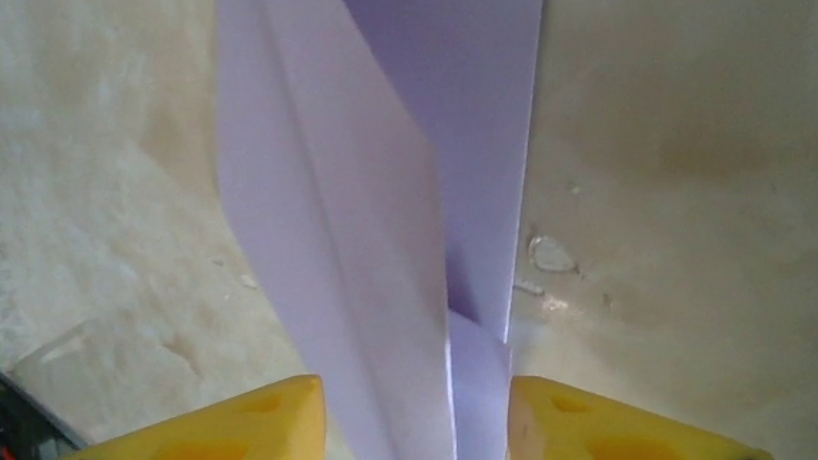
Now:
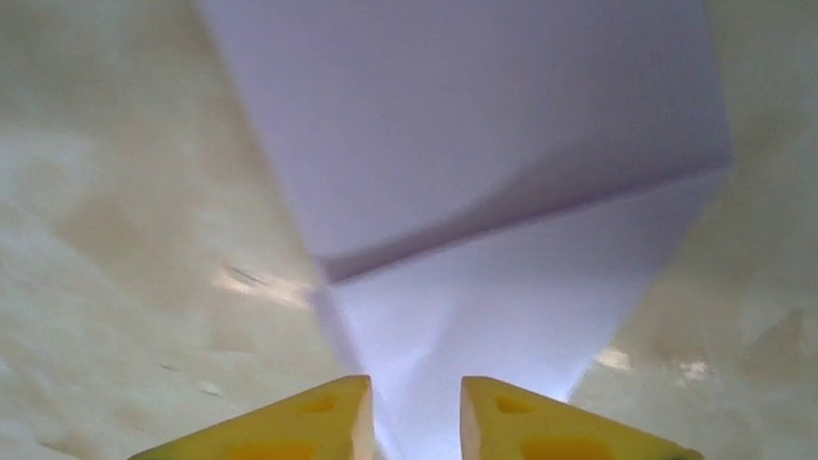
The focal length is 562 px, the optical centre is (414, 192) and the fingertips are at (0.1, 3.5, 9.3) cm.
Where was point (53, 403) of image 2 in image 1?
[163, 306]
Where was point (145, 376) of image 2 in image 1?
[207, 274]
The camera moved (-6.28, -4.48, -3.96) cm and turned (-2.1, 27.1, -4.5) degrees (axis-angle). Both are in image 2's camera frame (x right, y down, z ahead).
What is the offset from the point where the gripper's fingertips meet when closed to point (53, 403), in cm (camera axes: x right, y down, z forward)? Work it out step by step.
Match in image 1: (163, 306)
Lens distortion: small
Corrected for the turn = (163, 306) rotated by (2.1, -27.1, 4.5) degrees = (-293, 289)
Disparity in x = -293 - 53 = -346 px
Pixels from centre = -293 - 414 = -707 px
Depth = (focal length * move right - pixels from centre * move ahead) / disparity = (562 * (-6.28) - (-707) * (-3.96)) / (-346) = (-3529.36 - 2799.72) / (-346) = -6329.08 / (-346) = 18.3 cm
Right of the camera ≈ -11.9 cm
Down from the camera ≈ 7.0 cm
From the fingertips = (right, down, depth) - fingertips = (-11.9, 7.0, 18.3) - (0.1, 3.5, 9.3) = (-12.0, 3.5, 9.0) cm
Between the fingers? no
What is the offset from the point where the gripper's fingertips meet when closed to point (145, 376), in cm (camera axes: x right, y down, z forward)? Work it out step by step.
Match in image 1: (207, 274)
Lens distortion: small
Corrected for the turn = (207, 274) rotated by (2.1, -27.1, 4.5) degrees = (-201, 244)
Disparity in x = -201 - 145 = -346 px
Pixels from centre = -201 - 414 = -615 px
Depth = (focal length * move right - pixels from centre * move ahead) / disparity = (562 * (-6.28) - (-615) * (-3.96)) / (-346) = (-3529.36 - 2435.4) / (-346) = -5964.76 / (-346) = 17.2 cm
Right of the camera = (x - centre x) * depth / focal length = (145 - 414) * 17.2 / 562 = -8.2 cm
Down from the camera = (y - centre y) * depth / focal length = (376 - 192) * 17.2 / 562 = 5.6 cm
From the fingertips = (right, down, depth) - fingertips = (-8.2, 5.6, 17.2) - (0.1, 3.5, 9.3) = (-8.3, 2.1, 7.9) cm
Between the fingers? no
